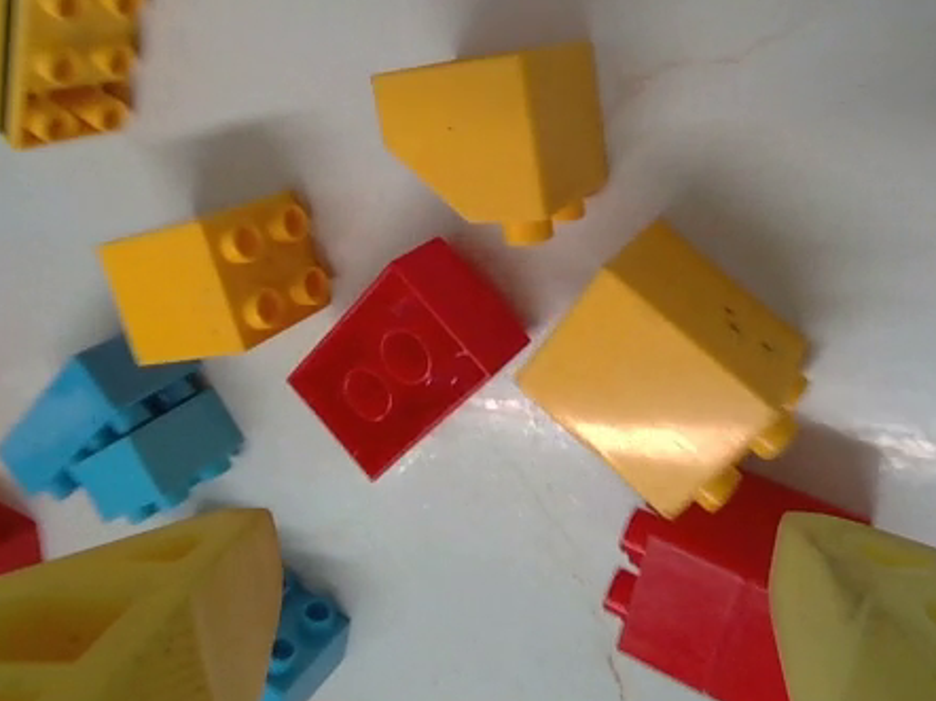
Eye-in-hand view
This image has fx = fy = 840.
Width-wise, the yellow brick at (668, 363) comes in at 42 millimeters.
The 3D distance between the yellow brick at (668, 363) and the red brick at (718, 604) comes to 48 millimeters.
